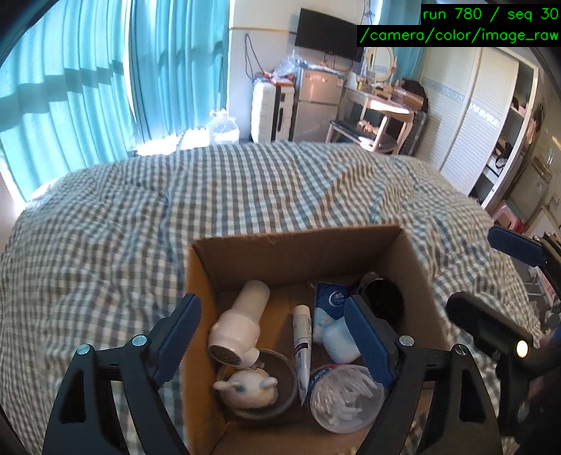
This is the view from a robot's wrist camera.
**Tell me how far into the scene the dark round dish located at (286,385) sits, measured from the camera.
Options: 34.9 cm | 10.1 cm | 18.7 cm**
18.7 cm

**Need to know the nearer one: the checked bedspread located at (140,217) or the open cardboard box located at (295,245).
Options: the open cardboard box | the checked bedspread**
the open cardboard box

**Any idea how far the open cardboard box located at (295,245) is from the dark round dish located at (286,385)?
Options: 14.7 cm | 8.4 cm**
14.7 cm

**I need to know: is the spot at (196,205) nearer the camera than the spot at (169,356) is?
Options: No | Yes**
No

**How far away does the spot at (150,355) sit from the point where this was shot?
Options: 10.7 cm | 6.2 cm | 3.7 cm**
6.2 cm

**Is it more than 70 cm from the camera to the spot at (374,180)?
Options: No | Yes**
No

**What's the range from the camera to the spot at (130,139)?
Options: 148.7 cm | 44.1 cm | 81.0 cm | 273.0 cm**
148.7 cm

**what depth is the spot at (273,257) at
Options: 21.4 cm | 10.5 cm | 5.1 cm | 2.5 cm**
21.4 cm

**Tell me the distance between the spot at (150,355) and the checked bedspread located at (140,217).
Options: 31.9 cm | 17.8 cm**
31.9 cm

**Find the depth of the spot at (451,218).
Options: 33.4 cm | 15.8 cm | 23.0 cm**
33.4 cm

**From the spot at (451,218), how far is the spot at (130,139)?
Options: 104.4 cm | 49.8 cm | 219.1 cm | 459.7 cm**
219.1 cm

